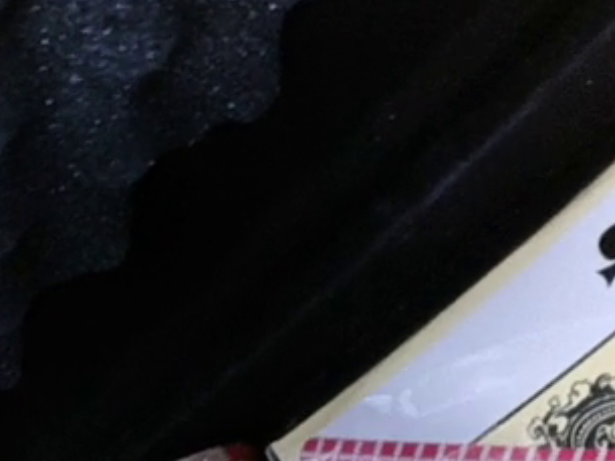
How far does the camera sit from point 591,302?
0.295ft

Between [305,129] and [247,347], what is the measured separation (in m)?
0.032

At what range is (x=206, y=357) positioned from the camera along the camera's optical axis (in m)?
0.104

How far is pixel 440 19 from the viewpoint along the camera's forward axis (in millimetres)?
92

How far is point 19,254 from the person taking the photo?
0.099m

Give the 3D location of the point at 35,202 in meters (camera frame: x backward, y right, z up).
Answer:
(-0.092, -0.037, 0.004)

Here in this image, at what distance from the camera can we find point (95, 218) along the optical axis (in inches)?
4.00

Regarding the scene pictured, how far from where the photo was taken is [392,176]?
9.4 centimetres

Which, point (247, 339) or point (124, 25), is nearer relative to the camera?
point (124, 25)

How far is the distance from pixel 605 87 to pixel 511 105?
1.4 centimetres

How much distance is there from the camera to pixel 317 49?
9.7 cm

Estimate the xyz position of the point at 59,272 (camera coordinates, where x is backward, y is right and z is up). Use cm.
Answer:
(-10.7, -3.9, -0.6)

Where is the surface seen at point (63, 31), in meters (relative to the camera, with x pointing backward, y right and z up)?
(-0.074, -0.027, 0.023)

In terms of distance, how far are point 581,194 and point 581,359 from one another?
0.073ft

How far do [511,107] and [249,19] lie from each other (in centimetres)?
3.5

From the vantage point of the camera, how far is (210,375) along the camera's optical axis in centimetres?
10.3

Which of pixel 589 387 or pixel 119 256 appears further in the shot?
pixel 119 256

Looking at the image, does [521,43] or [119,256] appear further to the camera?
[119,256]

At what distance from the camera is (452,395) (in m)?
0.097

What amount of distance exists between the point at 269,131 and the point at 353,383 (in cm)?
3.9

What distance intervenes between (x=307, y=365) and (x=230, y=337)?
0.012m
